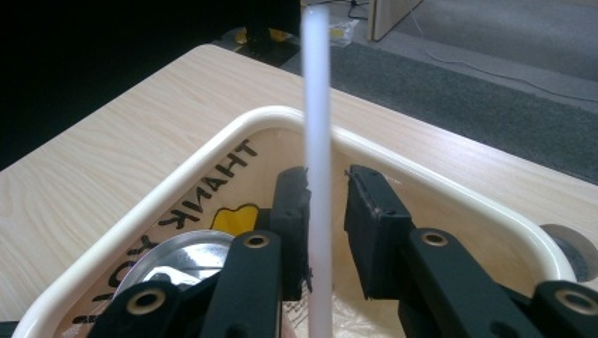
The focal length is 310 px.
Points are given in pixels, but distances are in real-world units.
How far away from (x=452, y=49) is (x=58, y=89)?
165.3cm

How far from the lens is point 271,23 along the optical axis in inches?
63.36

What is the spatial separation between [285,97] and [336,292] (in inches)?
10.28

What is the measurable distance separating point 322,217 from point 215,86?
0.396 meters

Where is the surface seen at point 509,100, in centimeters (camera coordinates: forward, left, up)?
(128.6, -89.3, 28.8)

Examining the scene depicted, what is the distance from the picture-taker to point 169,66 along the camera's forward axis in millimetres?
488

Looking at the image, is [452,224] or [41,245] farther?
[41,245]

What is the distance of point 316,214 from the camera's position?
92 mm

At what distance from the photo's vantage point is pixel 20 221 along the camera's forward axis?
32.9cm

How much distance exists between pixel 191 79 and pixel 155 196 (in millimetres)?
365

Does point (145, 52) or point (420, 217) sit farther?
point (145, 52)

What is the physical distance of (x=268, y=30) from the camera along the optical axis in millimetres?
1605

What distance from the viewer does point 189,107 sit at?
1.377 ft

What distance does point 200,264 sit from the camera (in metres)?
0.090

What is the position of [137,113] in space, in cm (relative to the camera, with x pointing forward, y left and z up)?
(42.3, 22.3, 7.7)

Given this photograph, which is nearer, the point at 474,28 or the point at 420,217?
the point at 420,217

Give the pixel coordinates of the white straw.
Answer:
(316, 141)

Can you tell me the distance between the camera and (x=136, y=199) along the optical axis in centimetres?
33.1
